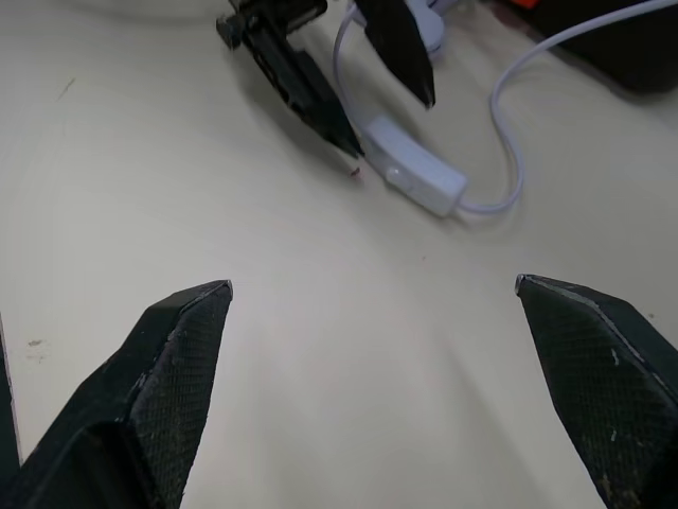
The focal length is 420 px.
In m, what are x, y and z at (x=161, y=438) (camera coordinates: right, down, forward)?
(-0.027, 0.029, 0.064)

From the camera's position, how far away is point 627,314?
7.2 centimetres

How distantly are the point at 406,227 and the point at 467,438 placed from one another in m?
0.102

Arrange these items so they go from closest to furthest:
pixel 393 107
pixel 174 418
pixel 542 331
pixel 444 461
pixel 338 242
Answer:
pixel 174 418, pixel 542 331, pixel 444 461, pixel 338 242, pixel 393 107

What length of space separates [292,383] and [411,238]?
95 mm

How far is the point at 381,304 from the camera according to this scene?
0.193 metres

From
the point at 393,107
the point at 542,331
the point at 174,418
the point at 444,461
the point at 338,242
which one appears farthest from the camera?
the point at 393,107

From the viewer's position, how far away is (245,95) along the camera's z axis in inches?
9.12

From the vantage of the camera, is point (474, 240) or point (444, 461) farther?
point (474, 240)

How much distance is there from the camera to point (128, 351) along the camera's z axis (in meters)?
0.067

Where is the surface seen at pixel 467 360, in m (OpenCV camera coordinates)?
(0.060, 0.047, 0.186)

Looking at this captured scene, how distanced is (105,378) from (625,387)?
80 millimetres

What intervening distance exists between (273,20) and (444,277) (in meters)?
0.147

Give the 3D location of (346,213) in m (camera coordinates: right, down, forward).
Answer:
(0.007, -0.020, 0.212)

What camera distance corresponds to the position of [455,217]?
22.3 centimetres

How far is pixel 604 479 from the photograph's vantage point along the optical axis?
0.069m

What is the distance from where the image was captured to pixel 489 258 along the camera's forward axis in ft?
0.705

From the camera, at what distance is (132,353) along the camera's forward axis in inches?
2.62

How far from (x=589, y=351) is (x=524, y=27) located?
1.041 feet

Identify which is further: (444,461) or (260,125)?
(260,125)

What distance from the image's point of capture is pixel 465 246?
0.216 m

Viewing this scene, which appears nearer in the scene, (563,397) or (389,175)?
(563,397)

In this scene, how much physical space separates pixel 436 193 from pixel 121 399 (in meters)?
0.181
